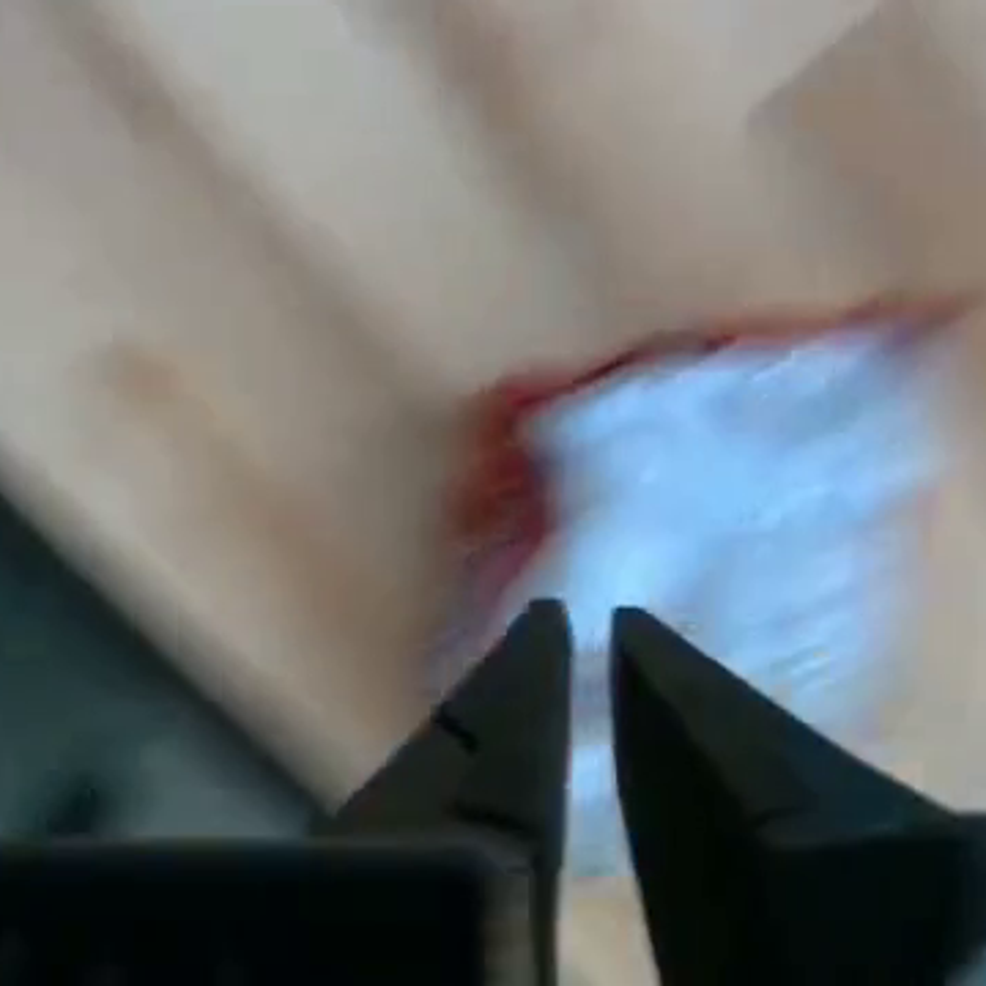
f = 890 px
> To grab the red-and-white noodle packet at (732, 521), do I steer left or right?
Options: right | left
right
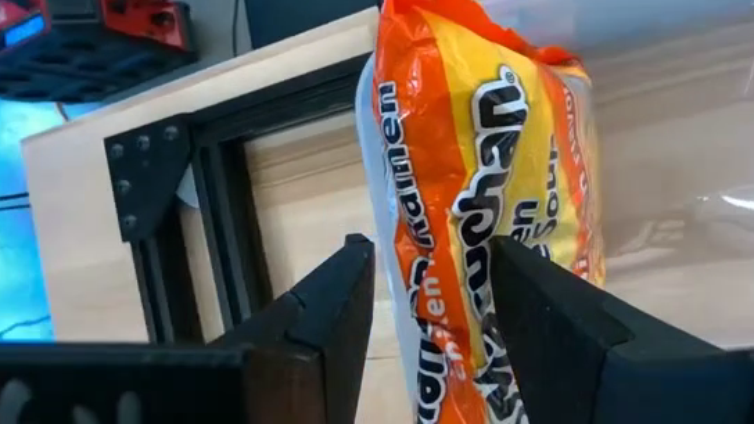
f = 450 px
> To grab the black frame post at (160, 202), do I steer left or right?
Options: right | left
left
